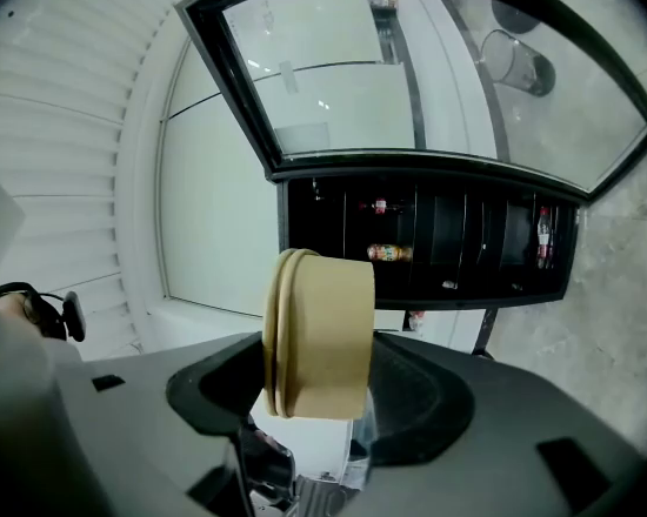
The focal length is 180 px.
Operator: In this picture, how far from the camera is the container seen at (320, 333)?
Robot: 8.2cm
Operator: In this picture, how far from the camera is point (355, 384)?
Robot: 8.2cm
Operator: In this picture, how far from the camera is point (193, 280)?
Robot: 134.3cm
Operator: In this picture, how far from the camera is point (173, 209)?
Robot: 125.0cm
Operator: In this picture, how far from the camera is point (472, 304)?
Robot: 42.6cm
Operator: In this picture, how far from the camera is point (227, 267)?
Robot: 124.5cm
